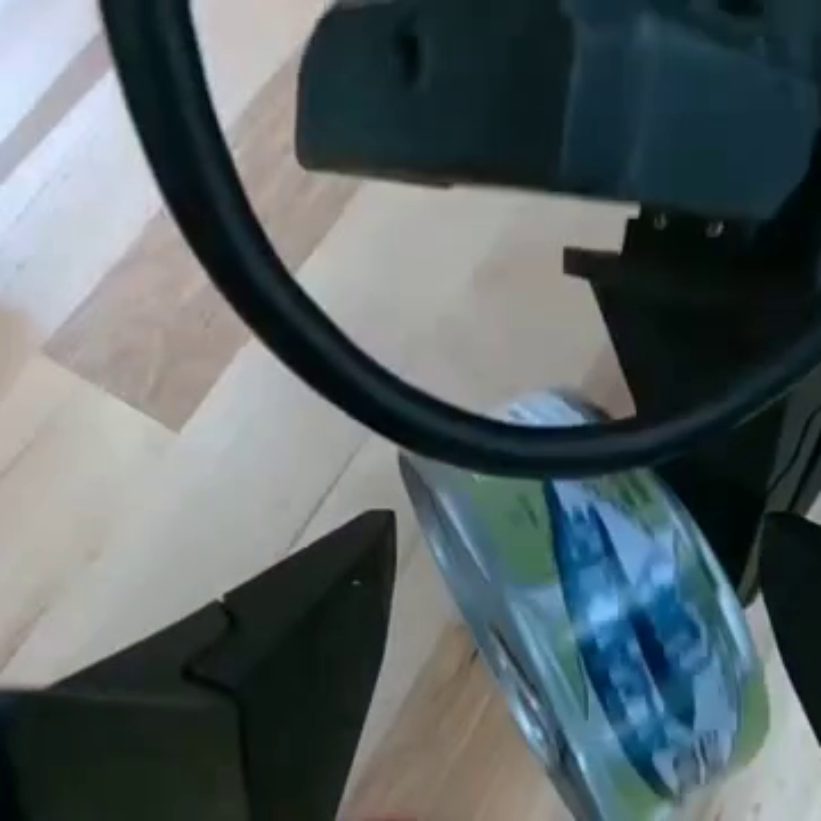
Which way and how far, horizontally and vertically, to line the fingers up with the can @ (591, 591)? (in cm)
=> 0.2 cm to the right, then 1.1 cm down
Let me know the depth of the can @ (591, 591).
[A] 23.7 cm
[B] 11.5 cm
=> B
